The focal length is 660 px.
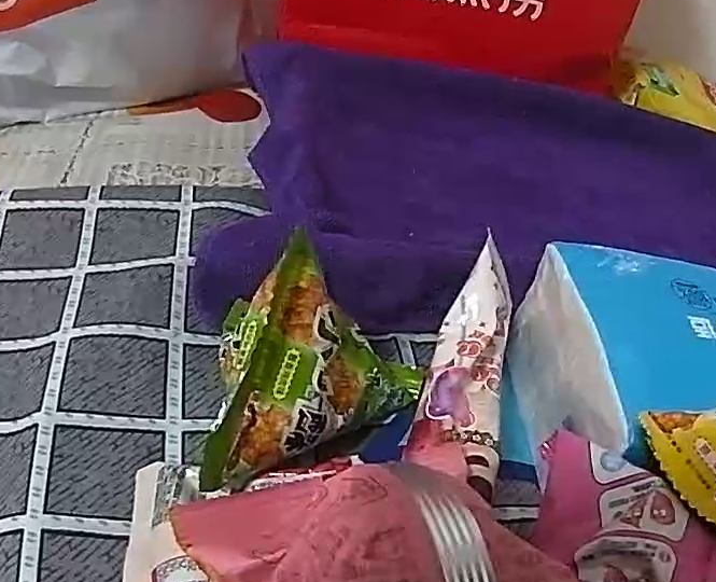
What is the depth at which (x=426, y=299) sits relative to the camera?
0.242 m

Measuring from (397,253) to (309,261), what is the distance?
0.185 feet

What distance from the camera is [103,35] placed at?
340 mm

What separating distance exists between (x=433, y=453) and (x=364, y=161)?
0.636ft

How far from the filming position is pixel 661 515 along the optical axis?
13.9 centimetres

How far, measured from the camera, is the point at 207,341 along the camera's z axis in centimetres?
24.0

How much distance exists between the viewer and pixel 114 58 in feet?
1.166

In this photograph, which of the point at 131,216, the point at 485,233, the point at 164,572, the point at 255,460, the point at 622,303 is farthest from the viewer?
the point at 485,233

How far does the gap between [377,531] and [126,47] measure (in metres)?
0.333

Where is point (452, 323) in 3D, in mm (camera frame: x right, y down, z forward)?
(30, 10, 211)

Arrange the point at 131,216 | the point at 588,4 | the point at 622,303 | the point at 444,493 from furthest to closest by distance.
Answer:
the point at 588,4 > the point at 131,216 > the point at 622,303 > the point at 444,493

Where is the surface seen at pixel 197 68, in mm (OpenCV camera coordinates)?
(-96, -143, 392)

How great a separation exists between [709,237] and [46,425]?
36.3 cm

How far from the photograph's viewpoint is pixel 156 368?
8.82 inches

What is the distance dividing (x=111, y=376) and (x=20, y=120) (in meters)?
0.239

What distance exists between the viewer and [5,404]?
20.4 cm

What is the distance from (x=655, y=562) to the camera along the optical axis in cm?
12.9

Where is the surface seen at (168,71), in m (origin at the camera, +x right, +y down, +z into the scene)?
(-0.112, -0.139, 0.381)

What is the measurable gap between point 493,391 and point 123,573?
0.404 ft

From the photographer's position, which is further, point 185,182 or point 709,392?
point 185,182

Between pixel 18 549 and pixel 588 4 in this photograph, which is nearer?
pixel 18 549

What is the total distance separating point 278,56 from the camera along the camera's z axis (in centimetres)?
37.0

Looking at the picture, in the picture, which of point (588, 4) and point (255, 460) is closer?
point (255, 460)
